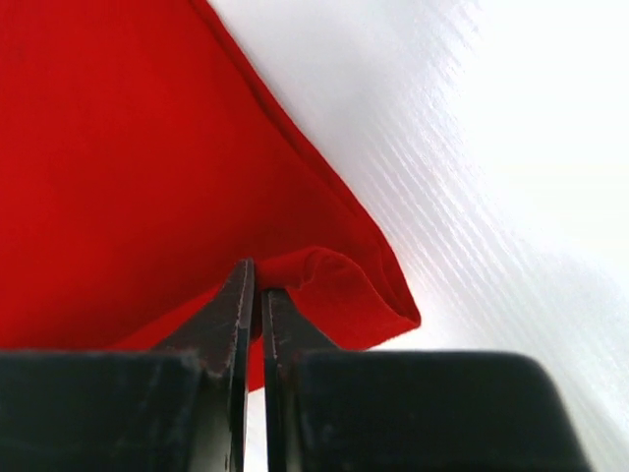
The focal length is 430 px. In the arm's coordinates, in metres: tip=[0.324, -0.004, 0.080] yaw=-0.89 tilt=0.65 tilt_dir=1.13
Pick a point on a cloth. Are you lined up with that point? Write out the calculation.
Cloth: at (84, 161)
Going straight down, the gripper lands at: (305, 231)
Gap right in the picture ≈ -0.127 m
Gap up in the picture ≈ 0.029 m
Picture right, in the arm's axes = (cos(yaw), sin(yaw)) = (cos(-0.89), sin(-0.89)) = (0.629, -0.777)
Picture up, in the arm's axes = (-sin(yaw), cos(yaw)) = (0.777, 0.629)
Move = gap right · picture right + gap up · picture up = -0.127 · (0.629, -0.777) + 0.029 · (0.777, 0.629) = (-0.057, 0.117) m
Target = tip + move = (0.324, -0.004) + (-0.057, 0.117) = (0.267, 0.113) m
Distance to move = √((-0.057)² + 0.117²) = 0.130 m
Lined up (within 0.02 m)? 0.130 ≥ 0.02, so no
